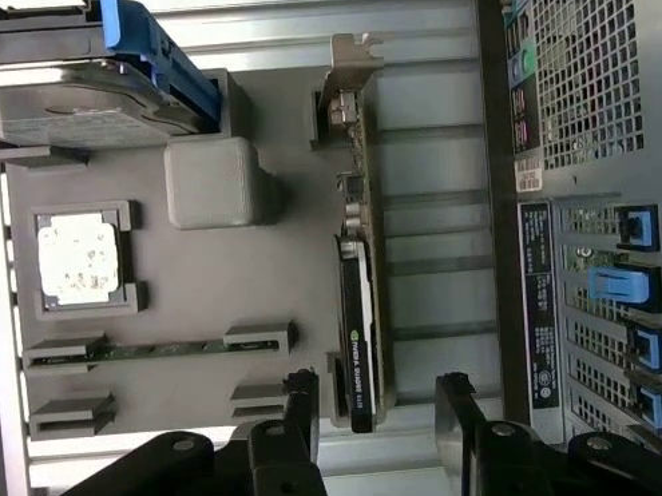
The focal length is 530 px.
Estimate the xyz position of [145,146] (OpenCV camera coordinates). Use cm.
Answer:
(-10.8, -5.9, 30.8)

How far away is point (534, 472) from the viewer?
0.087 meters

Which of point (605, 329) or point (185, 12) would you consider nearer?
point (605, 329)

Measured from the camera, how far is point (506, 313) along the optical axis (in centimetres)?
29.9

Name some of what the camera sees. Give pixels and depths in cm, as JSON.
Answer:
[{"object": "blue-handled caddy", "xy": [58, 76], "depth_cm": 16.4}, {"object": "gpu", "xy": [359, 317], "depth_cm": 23.7}, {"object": "processor chip", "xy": [78, 257], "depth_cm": 29.9}, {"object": "grey parts tray", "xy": [191, 290], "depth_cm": 31.7}, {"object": "memory stick", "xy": [158, 348], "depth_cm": 30.7}]

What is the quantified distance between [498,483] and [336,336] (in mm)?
233

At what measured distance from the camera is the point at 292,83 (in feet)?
1.007

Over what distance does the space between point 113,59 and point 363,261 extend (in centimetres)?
12.7

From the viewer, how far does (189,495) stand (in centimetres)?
9.5

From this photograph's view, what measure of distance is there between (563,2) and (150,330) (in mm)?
278

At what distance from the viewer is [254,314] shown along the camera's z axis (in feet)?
1.039

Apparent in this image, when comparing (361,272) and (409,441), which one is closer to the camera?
(361,272)

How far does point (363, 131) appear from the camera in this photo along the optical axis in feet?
0.744

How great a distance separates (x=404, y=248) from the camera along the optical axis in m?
0.318

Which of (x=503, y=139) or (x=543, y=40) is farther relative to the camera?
(x=503, y=139)

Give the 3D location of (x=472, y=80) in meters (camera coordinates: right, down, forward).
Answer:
(0.085, -0.100, 0.308)

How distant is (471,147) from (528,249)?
0.069 meters

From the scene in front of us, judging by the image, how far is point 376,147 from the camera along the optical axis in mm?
313
